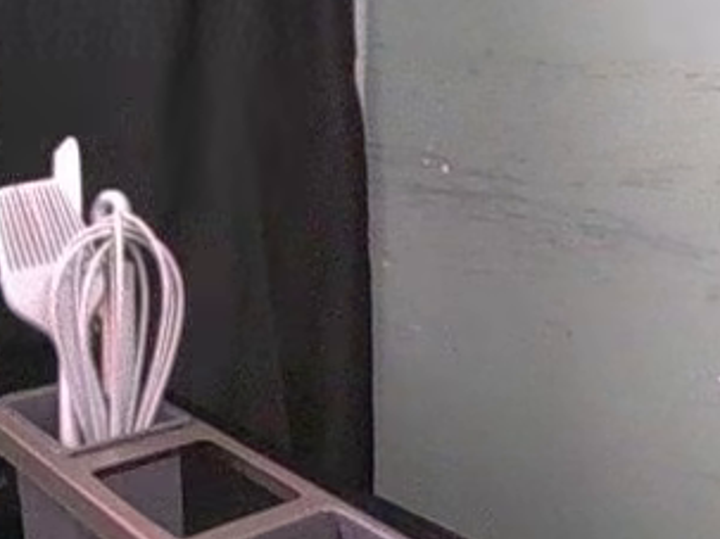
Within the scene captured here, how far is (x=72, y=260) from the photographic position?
1.138ft

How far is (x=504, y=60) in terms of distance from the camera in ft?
2.84

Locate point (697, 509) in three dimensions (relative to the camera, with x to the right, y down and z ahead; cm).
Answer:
(29.5, 21.0, 78.3)

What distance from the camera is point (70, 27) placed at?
908mm

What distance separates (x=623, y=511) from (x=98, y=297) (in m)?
0.63

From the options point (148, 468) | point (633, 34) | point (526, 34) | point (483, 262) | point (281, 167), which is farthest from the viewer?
point (281, 167)

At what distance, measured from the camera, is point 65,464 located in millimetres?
326

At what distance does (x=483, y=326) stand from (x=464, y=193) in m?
0.14

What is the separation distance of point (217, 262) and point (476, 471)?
35.4 cm

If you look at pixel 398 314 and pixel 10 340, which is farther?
pixel 398 314

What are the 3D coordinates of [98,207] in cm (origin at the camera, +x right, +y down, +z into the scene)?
(-10.3, -2.4, 38.7)

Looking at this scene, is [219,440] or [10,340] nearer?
[219,440]

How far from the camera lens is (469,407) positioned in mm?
972

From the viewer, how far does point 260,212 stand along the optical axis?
101.6 cm

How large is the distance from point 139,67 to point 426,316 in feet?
1.24

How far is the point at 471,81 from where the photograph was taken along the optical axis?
0.90 m

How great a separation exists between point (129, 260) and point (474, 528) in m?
0.73

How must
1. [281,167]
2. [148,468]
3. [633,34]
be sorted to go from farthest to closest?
1. [281,167]
2. [633,34]
3. [148,468]

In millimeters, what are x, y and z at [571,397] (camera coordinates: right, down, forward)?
(201, 122, 869)

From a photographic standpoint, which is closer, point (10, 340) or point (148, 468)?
point (148, 468)

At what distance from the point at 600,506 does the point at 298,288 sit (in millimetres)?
394

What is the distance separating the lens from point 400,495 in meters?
1.08

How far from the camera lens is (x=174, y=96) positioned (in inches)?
37.95
